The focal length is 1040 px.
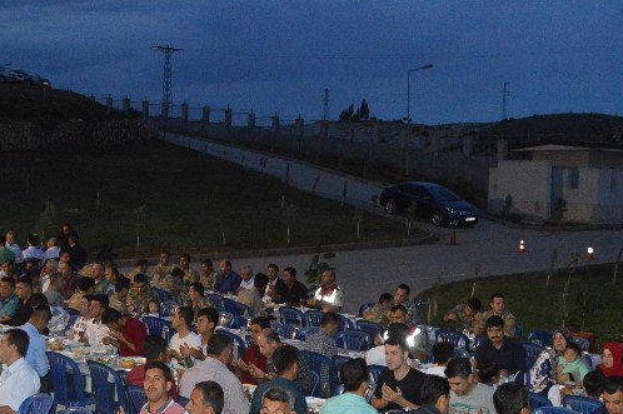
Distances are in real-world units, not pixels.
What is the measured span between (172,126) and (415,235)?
31.5 meters

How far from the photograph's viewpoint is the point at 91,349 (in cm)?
1139

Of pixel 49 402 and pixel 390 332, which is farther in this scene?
pixel 390 332

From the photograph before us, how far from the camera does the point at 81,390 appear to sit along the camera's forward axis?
1046 centimetres

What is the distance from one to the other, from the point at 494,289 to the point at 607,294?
2545 millimetres

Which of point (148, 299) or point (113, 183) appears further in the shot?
point (113, 183)

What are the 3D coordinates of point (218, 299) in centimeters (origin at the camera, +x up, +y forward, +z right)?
(-143, 1598, -144)

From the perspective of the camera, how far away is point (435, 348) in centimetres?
1050

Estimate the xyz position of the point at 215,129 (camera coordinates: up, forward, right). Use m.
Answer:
(4.41, 59.21, -5.46)

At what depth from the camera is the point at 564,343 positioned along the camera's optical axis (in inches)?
439

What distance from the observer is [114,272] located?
16.1 m

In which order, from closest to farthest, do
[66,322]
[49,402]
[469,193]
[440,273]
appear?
[49,402] < [66,322] < [440,273] < [469,193]

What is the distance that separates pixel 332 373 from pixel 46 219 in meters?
16.7

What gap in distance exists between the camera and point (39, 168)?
42118mm

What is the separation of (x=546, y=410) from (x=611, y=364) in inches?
66.9

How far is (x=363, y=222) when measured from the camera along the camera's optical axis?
34.2m

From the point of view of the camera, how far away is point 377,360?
11.0m

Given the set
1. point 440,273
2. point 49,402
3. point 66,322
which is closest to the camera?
point 49,402

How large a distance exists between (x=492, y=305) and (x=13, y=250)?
1007 cm

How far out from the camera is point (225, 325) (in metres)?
14.5

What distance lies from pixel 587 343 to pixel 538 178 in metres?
29.0

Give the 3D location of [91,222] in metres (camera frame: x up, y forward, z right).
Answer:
(-0.47, 32.62, -6.94)

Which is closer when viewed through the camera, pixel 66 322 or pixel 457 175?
pixel 66 322
